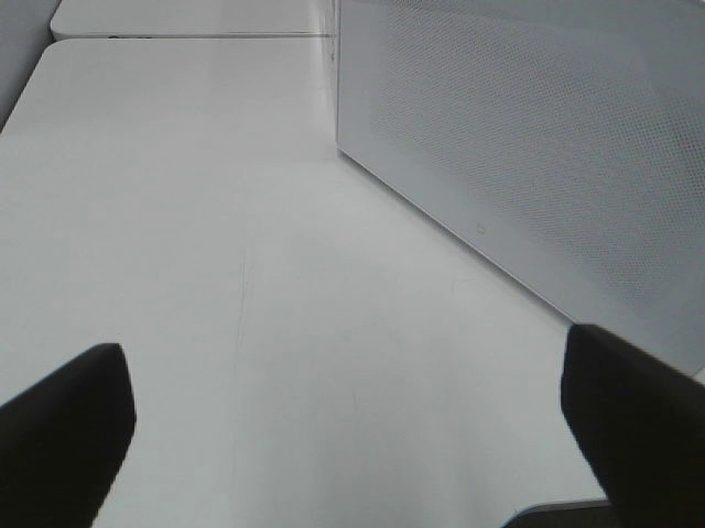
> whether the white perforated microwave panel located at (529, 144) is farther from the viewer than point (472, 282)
No
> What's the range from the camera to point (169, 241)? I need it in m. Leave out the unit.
0.459
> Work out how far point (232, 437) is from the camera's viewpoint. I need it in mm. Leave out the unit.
353
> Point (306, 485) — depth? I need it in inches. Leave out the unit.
13.2
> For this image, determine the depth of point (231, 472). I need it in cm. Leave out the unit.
33.9
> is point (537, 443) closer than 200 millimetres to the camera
No
